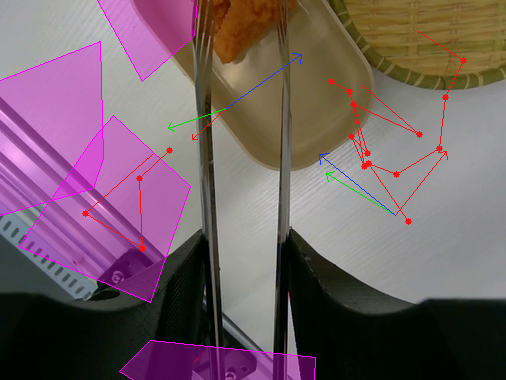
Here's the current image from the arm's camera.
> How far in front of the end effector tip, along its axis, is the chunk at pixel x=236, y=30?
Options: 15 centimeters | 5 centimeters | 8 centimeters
15 centimeters
